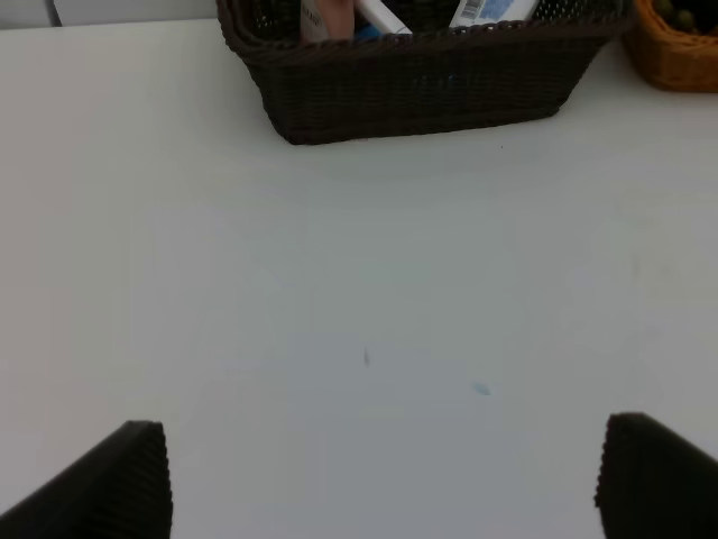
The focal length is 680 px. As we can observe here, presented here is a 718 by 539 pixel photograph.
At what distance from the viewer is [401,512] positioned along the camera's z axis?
1.185 feet

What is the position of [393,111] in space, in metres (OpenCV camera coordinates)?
(0.020, -0.117, 0.492)

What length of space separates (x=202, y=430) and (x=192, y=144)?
0.242m

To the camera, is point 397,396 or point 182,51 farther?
point 182,51

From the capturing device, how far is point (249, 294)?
44.3 centimetres

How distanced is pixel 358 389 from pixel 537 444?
0.107 metres

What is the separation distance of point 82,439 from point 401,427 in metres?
0.177

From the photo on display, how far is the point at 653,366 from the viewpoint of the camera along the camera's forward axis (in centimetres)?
42.5

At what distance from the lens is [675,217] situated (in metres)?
0.505

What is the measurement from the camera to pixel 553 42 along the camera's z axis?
17.95 inches

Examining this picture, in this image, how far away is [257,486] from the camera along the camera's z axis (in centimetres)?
36.6

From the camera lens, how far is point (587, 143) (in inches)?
21.72

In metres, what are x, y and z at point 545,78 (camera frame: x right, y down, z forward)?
(0.129, -0.139, 0.489)

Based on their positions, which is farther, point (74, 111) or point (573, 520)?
point (74, 111)

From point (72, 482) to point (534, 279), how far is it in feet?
1.308

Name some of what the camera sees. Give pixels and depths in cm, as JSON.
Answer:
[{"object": "dark basket", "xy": [421, 79], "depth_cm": 46.5}]

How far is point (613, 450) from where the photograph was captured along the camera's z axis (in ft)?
0.381
